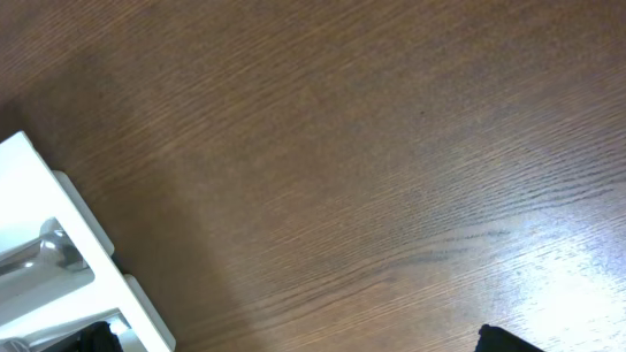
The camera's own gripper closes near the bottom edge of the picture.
The sideways correction needed to align the end effector with the container near (9, 173) is 8.9 inches left.
The distance from the camera to the container near (9, 173) comes out to 11.4 inches.
